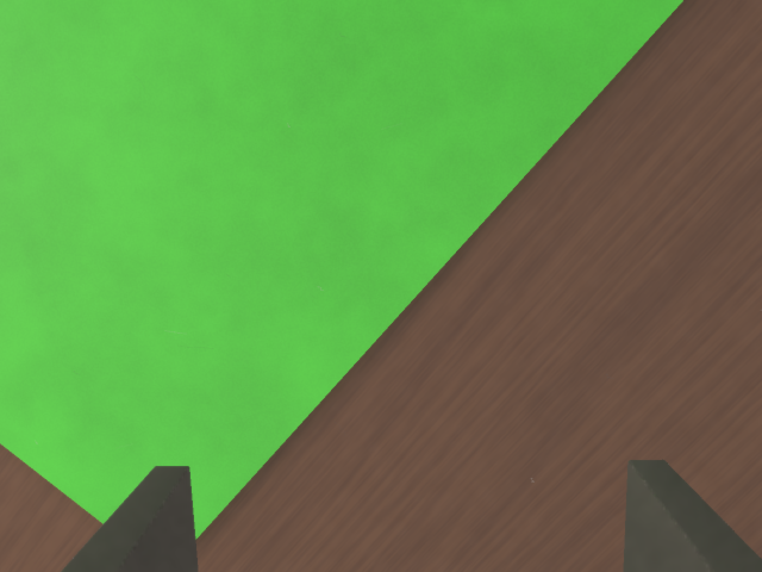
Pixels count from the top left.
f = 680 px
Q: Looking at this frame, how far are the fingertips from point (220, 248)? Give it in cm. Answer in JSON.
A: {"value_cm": 17.1}
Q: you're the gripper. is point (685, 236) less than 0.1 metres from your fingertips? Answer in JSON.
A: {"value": false}
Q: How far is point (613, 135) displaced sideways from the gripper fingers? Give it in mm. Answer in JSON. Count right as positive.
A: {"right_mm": 77}
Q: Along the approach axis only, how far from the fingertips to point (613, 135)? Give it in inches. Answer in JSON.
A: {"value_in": 5.8}
